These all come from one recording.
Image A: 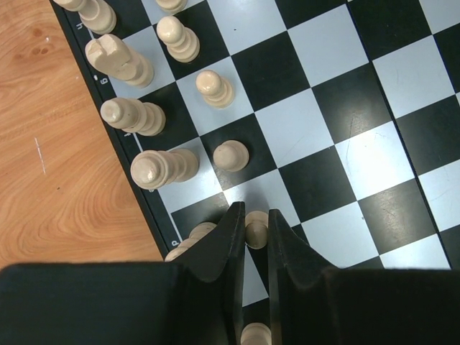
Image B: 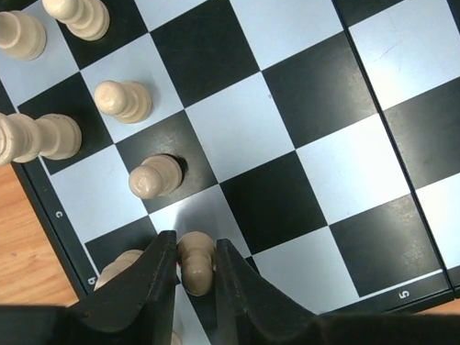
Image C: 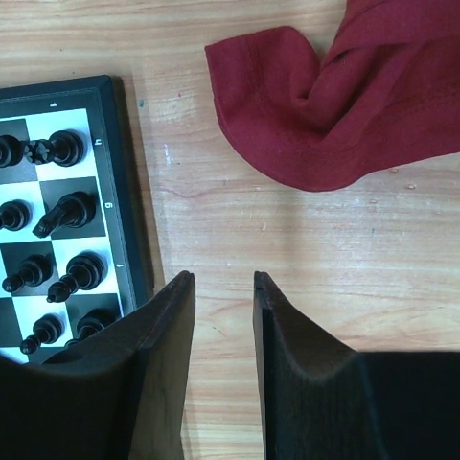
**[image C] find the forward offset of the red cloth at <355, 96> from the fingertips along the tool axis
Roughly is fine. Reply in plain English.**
Only counting the approach direction, the red cloth at <355, 96> is forward of the fingertip plane by 6 cm.

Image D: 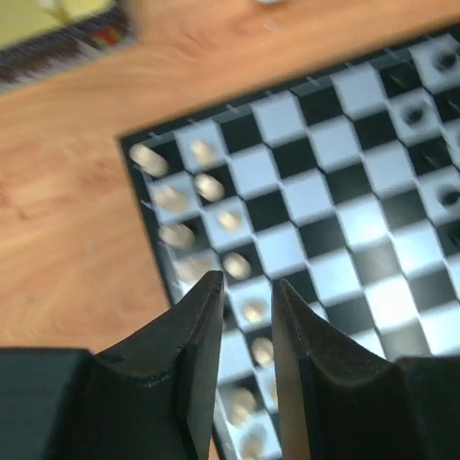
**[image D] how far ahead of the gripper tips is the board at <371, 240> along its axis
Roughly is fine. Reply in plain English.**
The fingertips would draw level with the board at <371, 240> after a forward move of 11 cm.

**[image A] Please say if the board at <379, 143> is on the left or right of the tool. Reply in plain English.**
Horizontally, the board at <379, 143> is offset from the gripper to the right.

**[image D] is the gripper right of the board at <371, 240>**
No

